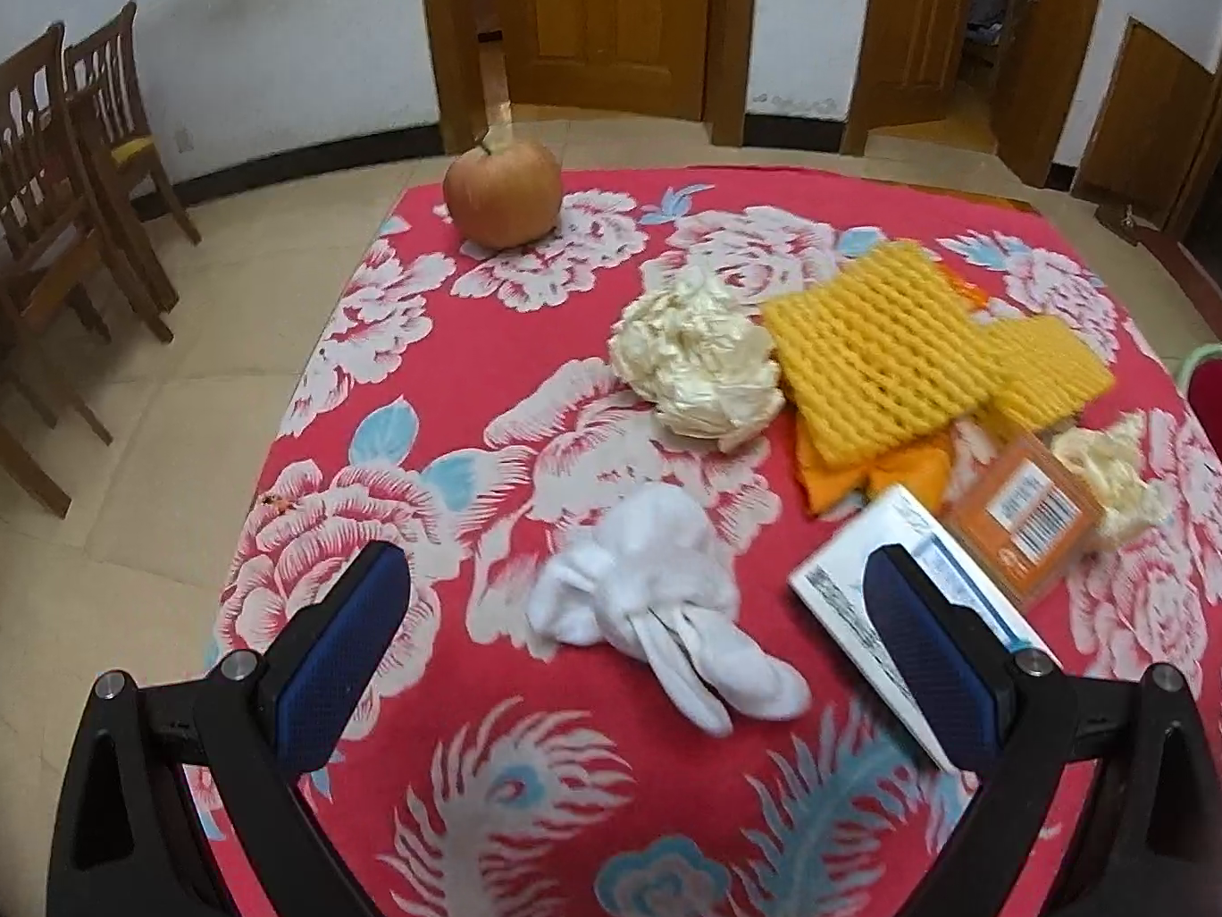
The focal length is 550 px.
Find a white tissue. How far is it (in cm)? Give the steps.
Location: (683, 344)
Opposite edges: (639, 297), (763, 429)
Size in the image = √((763 - 639)² + (429 - 297)²) = 181 px
Physical size ≈ 7.1 cm
Depth = focal length × physical size / size in the image = 550 × 7.1 / 181 = 21.6 cm
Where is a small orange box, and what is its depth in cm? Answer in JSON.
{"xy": [1031, 514], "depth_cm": 13.8}
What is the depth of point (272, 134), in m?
1.474
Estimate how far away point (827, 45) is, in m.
1.398
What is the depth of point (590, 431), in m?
0.227
